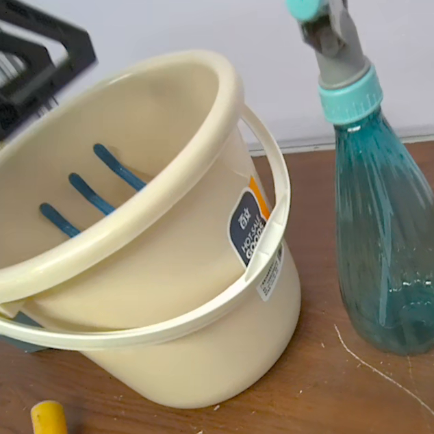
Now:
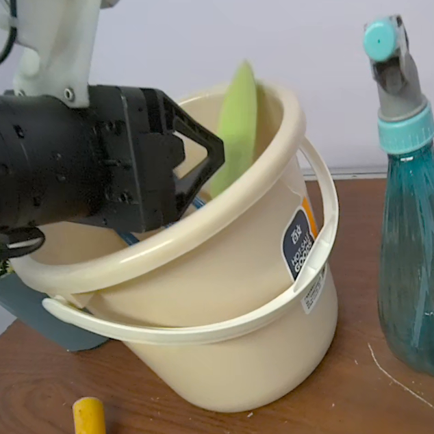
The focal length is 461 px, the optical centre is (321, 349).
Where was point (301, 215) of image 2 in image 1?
[248, 196]
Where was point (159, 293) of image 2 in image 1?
[100, 293]
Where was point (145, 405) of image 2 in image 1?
[109, 404]
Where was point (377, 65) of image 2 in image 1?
[306, 25]
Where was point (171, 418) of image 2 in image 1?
[137, 416]
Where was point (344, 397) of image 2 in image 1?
[312, 382]
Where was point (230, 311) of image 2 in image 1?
[180, 305]
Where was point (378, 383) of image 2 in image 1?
[346, 365]
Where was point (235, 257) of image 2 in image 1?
[179, 247]
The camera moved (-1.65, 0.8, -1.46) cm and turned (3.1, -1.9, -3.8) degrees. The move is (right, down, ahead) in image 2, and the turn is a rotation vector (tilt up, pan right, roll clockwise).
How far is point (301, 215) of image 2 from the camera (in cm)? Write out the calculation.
In image 1: (248, 196)
Lens distortion: small, but non-square pixels can throw off triangulation
Estimated depth ≈ 33.2 cm
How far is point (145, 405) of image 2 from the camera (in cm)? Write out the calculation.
In image 1: (109, 404)
Lens distortion: small
Without the rotation = (109, 404) rotated by (-3.1, 1.9, 3.8) degrees = (122, 415)
Disparity in x = 122 − 145 = -23 px
Pixels from centre = 122 − 321 = -199 px
Depth = (focal length × move right − pixels from centre × move ahead) ÷ disparity = (461 × (-1.65) − (-199) × (-1.46)) ÷ (-23) = (-760.65 − 290.54) ÷ (-23) = -1051.19 ÷ (-23) = 45.7 cm
